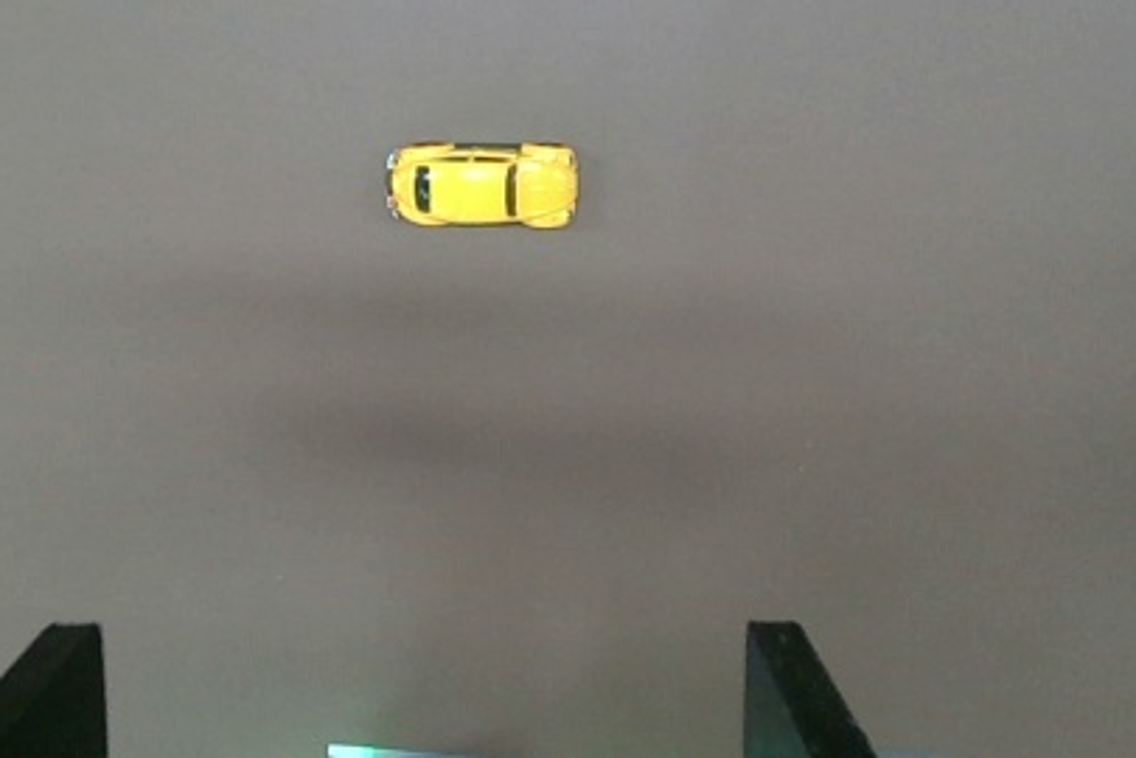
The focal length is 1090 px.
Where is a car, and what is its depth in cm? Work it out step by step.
Location: (441, 181)
Edges: (387, 183), (575, 187)
Size in pixels = sqrt((575 - 387)^2 + (187 - 183)^2) = 188 px
Real size ≈ 10.6 cm
Distance = focal length * real size / size in pixels = 1090 * 10.6 / 188 = 61.5 cm
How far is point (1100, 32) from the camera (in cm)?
61.1
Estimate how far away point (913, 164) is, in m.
0.63
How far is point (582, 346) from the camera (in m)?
0.66
